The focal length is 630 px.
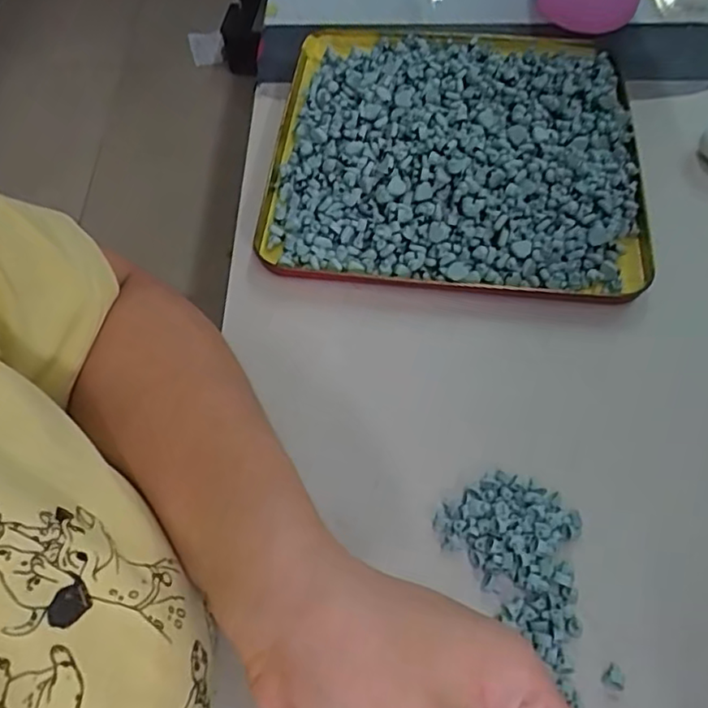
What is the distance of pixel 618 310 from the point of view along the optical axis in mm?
366

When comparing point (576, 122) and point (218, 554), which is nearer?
point (218, 554)

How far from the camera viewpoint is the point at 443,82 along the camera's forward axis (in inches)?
17.06

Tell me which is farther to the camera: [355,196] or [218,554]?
[355,196]

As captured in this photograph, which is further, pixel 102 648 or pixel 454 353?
pixel 454 353

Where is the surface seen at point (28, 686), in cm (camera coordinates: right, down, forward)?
(-9.1, 9.2, 17.4)

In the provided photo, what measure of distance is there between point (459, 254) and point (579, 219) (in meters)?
0.079

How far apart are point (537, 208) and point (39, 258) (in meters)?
0.278

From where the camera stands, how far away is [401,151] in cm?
39.7

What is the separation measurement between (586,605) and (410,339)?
164mm

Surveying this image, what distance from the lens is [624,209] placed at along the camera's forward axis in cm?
39.4

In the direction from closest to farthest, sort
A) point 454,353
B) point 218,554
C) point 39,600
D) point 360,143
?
point 39,600, point 218,554, point 454,353, point 360,143

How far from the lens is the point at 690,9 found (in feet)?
1.966

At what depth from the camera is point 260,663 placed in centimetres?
20.0

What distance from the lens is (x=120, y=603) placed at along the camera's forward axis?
0.676ft

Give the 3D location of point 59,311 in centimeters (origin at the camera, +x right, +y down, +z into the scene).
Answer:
(-13.0, -1.9, 27.5)

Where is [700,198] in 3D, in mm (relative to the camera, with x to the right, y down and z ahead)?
(243, -109, 440)

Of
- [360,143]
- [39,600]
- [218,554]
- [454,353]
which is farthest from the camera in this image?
[360,143]

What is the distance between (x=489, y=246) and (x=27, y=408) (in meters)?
0.263

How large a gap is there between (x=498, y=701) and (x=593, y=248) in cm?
27.3

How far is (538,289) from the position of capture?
1.203ft

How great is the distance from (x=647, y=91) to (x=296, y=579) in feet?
1.526

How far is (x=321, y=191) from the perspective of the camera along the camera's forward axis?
1.311 ft
